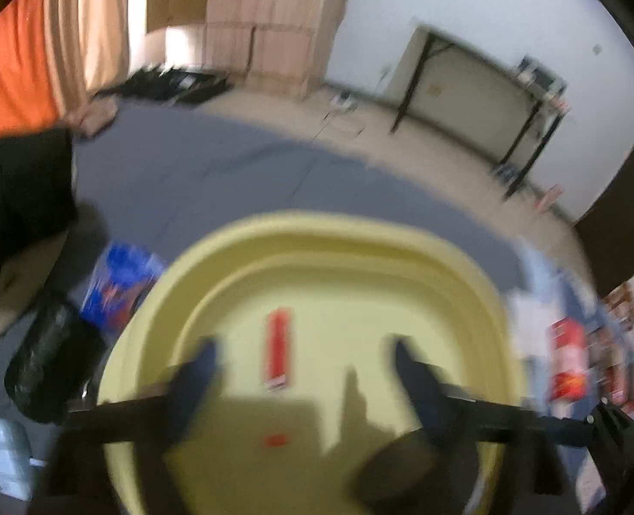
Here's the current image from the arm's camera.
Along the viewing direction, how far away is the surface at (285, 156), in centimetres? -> That's 24.8 centimetres.
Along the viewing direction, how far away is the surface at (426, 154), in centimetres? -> That's 138.3 centimetres.
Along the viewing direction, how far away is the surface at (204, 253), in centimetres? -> That's 13.4 centimetres.
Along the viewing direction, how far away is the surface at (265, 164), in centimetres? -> That's 23.6 centimetres.
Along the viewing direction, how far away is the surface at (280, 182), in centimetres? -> That's 22.5 centimetres.
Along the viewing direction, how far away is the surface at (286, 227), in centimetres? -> That's 15.3 centimetres.
